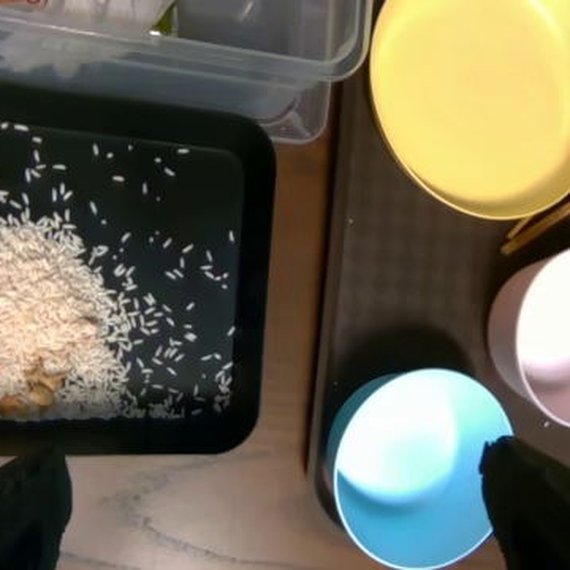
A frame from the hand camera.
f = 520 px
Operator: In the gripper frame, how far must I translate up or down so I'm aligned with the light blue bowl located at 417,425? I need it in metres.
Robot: The TCP, moving up or down in the gripper's own frame to center on the light blue bowl located at 417,425, needs to go 0.162 m down.
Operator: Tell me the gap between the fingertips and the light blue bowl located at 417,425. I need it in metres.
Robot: Roughly 0.274 m.
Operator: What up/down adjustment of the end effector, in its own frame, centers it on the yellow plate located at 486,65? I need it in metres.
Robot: The TCP, moving up or down in the gripper's own frame to center on the yellow plate located at 486,65, needs to go 0.053 m up.
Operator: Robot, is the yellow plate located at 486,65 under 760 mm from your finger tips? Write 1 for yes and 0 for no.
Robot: 1
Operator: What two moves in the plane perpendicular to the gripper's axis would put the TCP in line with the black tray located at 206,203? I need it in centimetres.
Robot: The in-plane displacement from the gripper axis to the black tray located at 206,203 amounts to 4.0 cm to the left and 2.1 cm down.
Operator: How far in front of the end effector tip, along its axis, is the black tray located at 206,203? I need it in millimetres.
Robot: 236 mm more.
